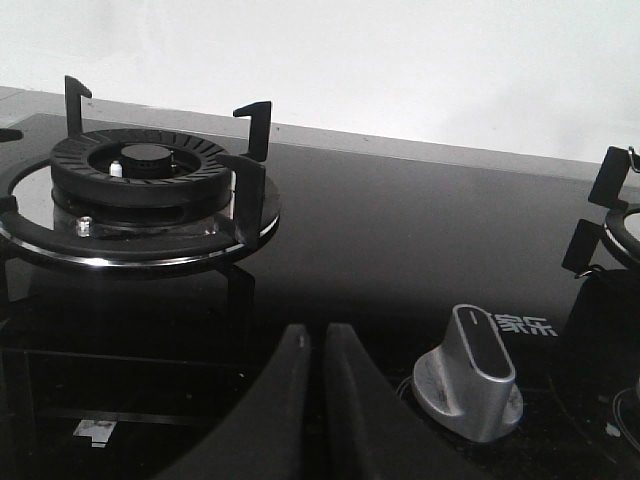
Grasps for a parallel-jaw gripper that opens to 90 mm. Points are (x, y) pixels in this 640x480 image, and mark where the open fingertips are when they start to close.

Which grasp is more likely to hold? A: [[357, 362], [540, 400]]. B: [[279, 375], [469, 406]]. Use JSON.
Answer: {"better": "A", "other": "finger_hits_object"}

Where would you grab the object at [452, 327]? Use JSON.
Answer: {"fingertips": [[389, 352], [541, 440]]}

